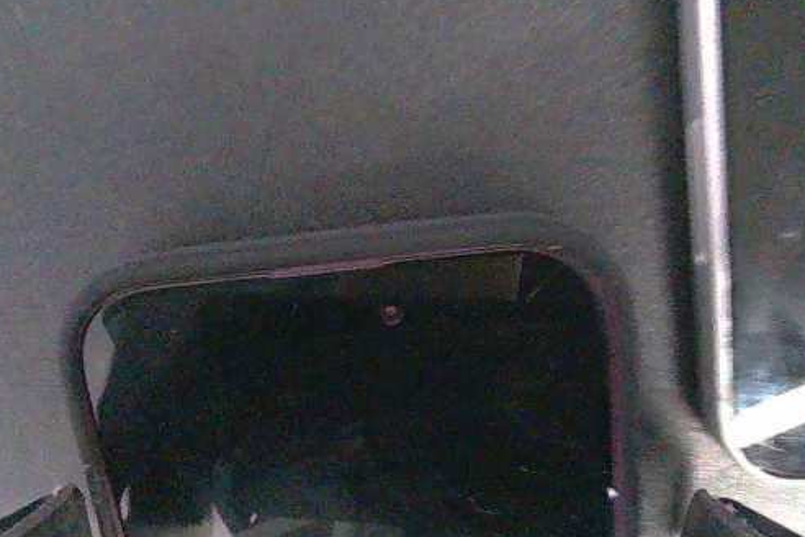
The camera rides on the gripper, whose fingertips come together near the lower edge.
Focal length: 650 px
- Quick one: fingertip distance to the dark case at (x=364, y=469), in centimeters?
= 1.5
